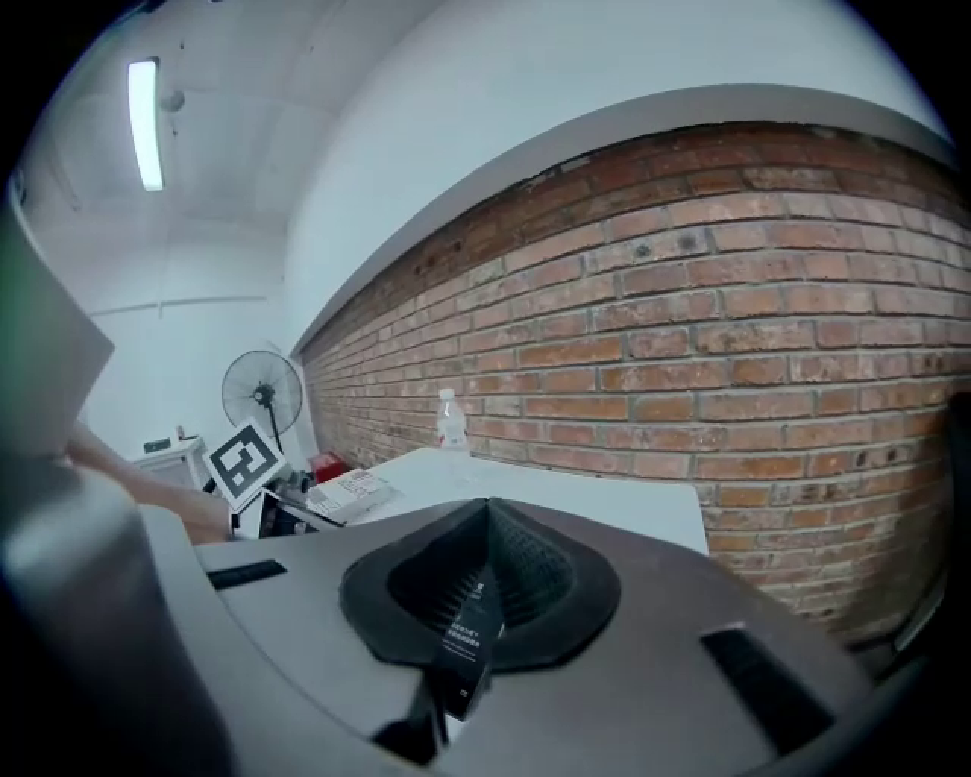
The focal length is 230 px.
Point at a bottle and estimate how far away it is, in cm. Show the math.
Pixel: (452, 437)
Edge pixels: (447, 388), (454, 451)
Span in the image = √((454 - 447)² + (451 - 388)²) = 63 px
Actual span ≈ 14.1 cm
Distance = focal length × actual span / span in the image = 230 × 14.1 / 63 = 51.5 cm
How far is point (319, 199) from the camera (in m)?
1.061
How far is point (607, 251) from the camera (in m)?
0.383
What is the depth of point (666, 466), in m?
0.369
